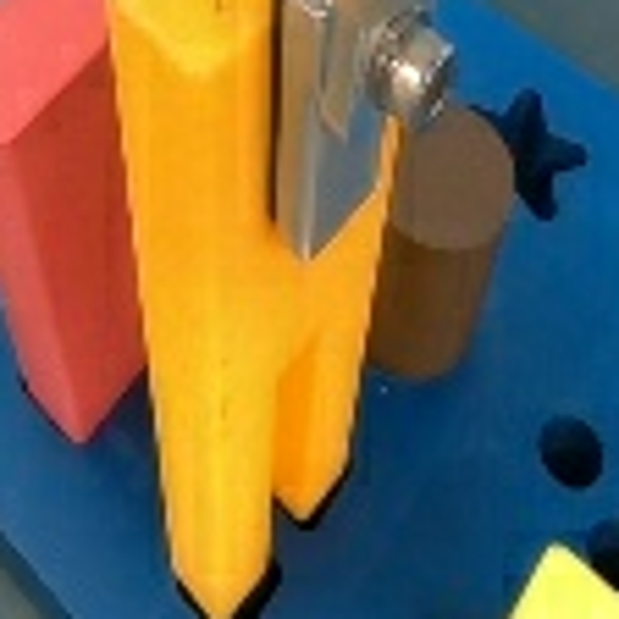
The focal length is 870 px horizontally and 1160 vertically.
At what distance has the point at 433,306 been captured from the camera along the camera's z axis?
24.4 centimetres

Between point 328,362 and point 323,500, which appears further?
point 323,500

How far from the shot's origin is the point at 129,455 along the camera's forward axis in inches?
9.86

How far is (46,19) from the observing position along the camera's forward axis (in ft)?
0.597

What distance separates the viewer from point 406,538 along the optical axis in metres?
0.247

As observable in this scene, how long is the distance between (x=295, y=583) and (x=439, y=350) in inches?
2.61

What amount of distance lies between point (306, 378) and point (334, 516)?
0.057 metres

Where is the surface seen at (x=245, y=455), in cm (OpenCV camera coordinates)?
(-1.4, 2.4, 19.1)

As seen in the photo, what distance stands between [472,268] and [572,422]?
2.33 inches

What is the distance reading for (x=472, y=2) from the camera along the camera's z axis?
0.340 m

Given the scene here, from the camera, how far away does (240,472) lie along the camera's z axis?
0.193 m

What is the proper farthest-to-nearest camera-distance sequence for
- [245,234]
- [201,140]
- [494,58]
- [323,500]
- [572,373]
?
[494,58] > [572,373] > [323,500] > [245,234] > [201,140]

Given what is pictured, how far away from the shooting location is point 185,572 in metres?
0.222

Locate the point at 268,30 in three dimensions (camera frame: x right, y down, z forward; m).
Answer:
(-0.006, -0.029, 0.121)

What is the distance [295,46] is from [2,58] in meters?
0.085

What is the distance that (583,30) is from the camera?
1.261 feet

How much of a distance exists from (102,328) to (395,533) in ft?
0.304

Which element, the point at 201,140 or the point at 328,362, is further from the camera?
the point at 328,362

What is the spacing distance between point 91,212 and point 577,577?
125 mm

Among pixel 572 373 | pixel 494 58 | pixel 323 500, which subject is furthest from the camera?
pixel 494 58

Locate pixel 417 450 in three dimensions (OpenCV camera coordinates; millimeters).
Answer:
(31, 31, 259)

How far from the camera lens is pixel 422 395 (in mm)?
267

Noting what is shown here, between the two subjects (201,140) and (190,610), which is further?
(190,610)
